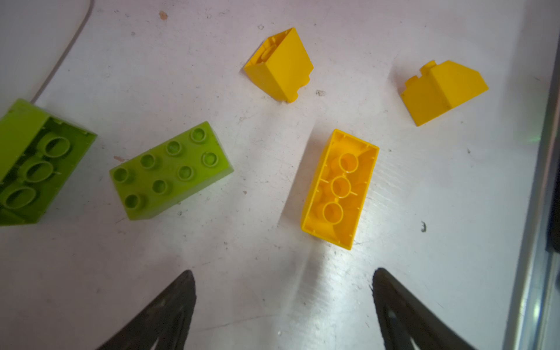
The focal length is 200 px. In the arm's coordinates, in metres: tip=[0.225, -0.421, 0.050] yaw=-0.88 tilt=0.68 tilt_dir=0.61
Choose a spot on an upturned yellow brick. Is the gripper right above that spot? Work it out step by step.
Upturned yellow brick: at (339, 189)
Where the gripper would land: (276, 266)
Gap right in the image ≈ 0.041 m
Gap up in the image ≈ 0.047 m
Image right, in the arm's axes = (cos(yaw), sin(yaw)) = (cos(-0.88), sin(-0.88)) = (0.637, -0.771)
Image up, in the arm's axes = (-sin(yaw), cos(yaw)) = (0.771, 0.637)
Move = gap right * image right + gap up * image up = 0.041 * (0.637, -0.771) + 0.047 * (0.771, 0.637) = (0.062, -0.002) m
New position = tip + move = (0.225, -0.421) + (0.062, -0.002) = (0.287, -0.423) m
Length of the move = sqrt(0.062^2 + (-0.002)^2) = 0.062 m
Lined up (within 0.02 m)? 0.062 >= 0.02, so no
